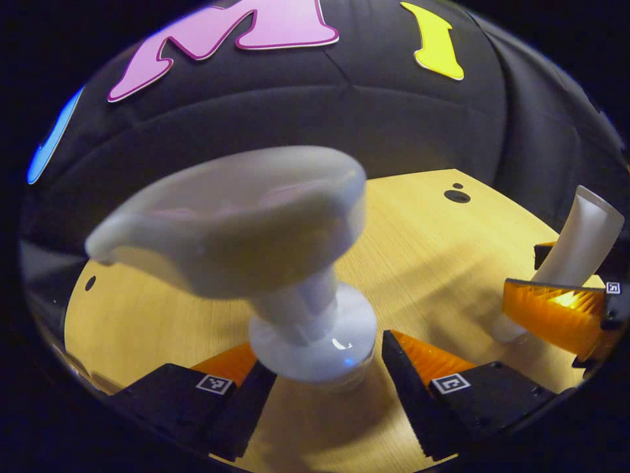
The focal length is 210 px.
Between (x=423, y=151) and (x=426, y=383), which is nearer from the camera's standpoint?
(x=426, y=383)

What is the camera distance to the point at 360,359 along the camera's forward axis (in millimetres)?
84

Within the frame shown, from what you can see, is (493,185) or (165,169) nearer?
(165,169)

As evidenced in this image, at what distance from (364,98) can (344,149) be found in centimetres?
11.9

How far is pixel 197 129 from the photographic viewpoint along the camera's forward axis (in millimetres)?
264

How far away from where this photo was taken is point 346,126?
1.069 ft

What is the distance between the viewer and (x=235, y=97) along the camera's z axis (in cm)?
24.1

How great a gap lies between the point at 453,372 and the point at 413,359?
0.03 m

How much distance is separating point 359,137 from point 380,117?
2.39 inches

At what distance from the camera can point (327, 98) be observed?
0.28 meters

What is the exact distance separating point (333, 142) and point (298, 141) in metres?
0.06

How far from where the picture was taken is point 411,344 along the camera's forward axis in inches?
4.06

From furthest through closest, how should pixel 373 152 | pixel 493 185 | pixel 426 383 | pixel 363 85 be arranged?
pixel 493 185, pixel 373 152, pixel 363 85, pixel 426 383

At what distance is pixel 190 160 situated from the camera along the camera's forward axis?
0.987ft

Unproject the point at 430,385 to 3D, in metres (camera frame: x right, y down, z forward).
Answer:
(0.045, 0.071, 0.057)

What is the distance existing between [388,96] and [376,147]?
124 millimetres

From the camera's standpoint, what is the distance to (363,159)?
0.39 metres

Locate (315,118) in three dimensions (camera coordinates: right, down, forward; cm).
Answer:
(-0.5, -22.3, 30.4)

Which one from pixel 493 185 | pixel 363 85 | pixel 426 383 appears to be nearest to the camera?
pixel 426 383

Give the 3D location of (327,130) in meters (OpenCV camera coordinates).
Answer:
(0.017, -0.208, 0.326)

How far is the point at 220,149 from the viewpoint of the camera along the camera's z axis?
307 mm

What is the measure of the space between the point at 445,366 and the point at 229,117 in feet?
1.31
